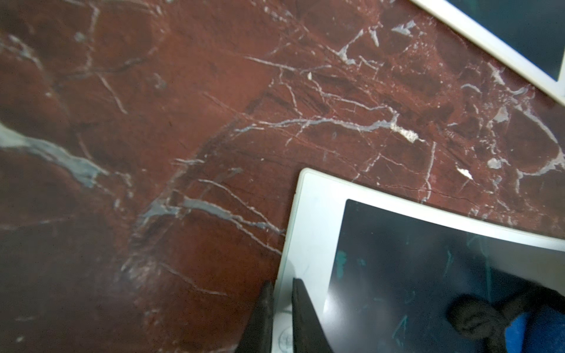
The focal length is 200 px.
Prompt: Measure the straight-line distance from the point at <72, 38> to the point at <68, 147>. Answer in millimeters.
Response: 39 mm

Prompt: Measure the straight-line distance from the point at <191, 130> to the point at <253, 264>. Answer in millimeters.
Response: 65 mm

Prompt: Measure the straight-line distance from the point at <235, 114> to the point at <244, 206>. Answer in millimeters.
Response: 41 mm

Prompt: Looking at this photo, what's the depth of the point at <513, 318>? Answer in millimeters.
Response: 132 mm

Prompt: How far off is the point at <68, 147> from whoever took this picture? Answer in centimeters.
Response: 7.7 cm

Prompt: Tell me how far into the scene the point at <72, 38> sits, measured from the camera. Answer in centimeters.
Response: 7.7 cm

